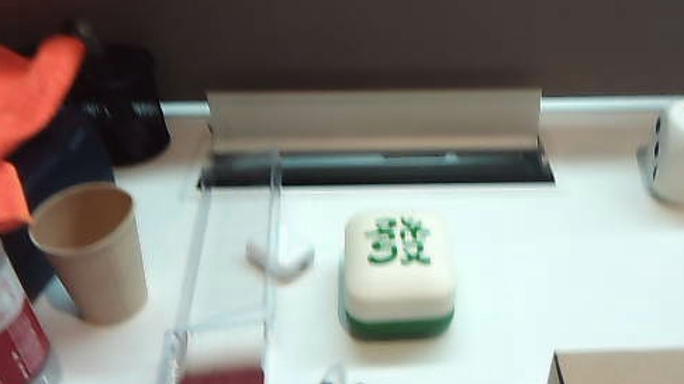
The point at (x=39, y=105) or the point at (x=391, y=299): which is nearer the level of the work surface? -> the point at (x=391, y=299)
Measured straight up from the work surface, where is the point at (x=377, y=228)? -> about 6.3 centimeters
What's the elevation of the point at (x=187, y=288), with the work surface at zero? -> about 0.0 centimeters
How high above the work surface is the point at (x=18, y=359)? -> about 6.0 centimeters
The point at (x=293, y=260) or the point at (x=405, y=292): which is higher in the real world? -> the point at (x=405, y=292)
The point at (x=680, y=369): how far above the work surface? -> about 6.7 centimeters
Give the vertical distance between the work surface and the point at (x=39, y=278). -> about 1.7 centimeters
